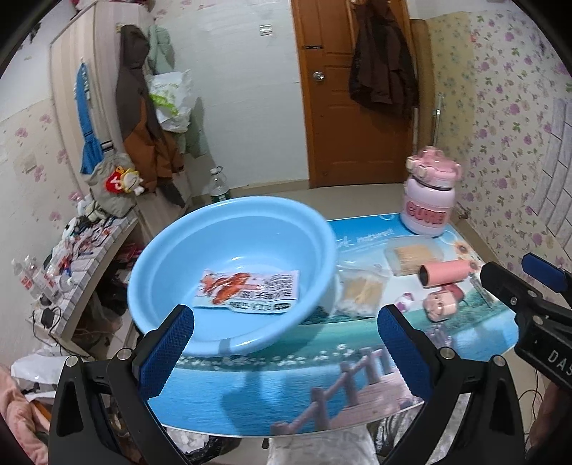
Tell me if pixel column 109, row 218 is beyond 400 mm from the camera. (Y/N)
Y
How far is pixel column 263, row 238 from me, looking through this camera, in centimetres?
34.9
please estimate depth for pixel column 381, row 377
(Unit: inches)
7.5
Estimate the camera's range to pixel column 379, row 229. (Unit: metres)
0.402
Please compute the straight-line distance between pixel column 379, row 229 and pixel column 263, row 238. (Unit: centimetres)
22.7
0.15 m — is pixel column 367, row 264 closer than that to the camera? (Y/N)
N
